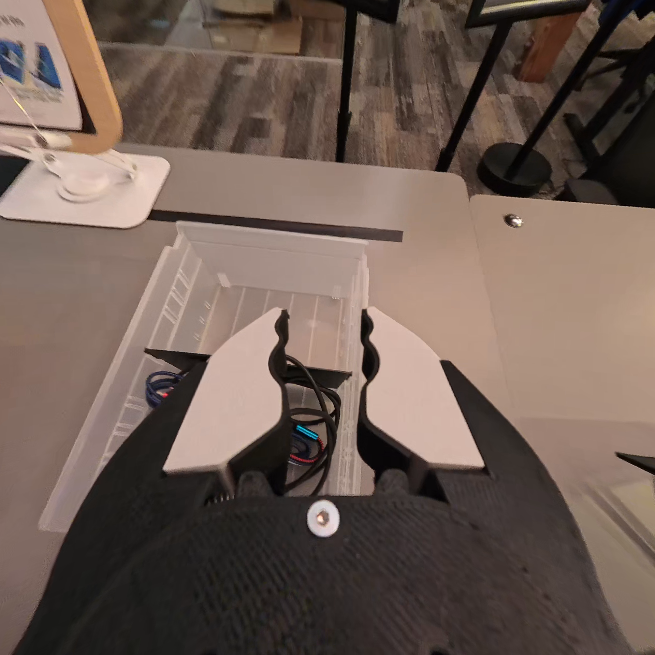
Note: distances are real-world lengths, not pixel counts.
The Euclidean distance from the spot at 334,102 to the spot at 268,206 measures 1947 mm.
The image puts the spot at 515,456 at a depth of 65 mm.
The distance between the lens and the spot at 70,51 is 252 mm.
The distance from the spot at 7,238 to the spot at 70,51 is 303 mm.
Depth comparison of the spot at 503,616 and the spot at 268,206: the farther is the spot at 268,206.
The scene depth at the spot at 334,102 is 1871 mm.
